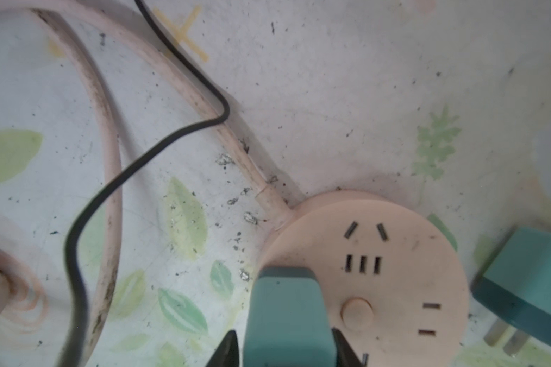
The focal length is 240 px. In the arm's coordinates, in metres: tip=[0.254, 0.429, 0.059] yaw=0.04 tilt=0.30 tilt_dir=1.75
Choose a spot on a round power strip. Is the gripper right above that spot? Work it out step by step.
Round power strip: pixel (401, 277)
Going straight down, the gripper lands at: (288, 285)
Error right in the picture ≈ 0.051 m
Error up in the picture ≈ 0.020 m
Picture right, in the arm's axes = (cos(yaw), sin(yaw)) = (cos(0.04), sin(0.04)) = (0.999, 0.040)
Picture up, in the arm's axes = (-sin(yaw), cos(yaw)) = (-0.040, 0.999)
Move = error right × picture right + error up × picture up = 0.051 × (0.999, 0.040) + 0.020 × (-0.040, 0.999) = (0.050, 0.022) m
Target = tip + move = (0.254, 0.429) + (0.050, 0.022) = (0.304, 0.451) m
Length of the move = √(0.050² + 0.022²) = 0.055 m
Lined up (within 0.02 m)? 0.055 ≥ 0.02, so no
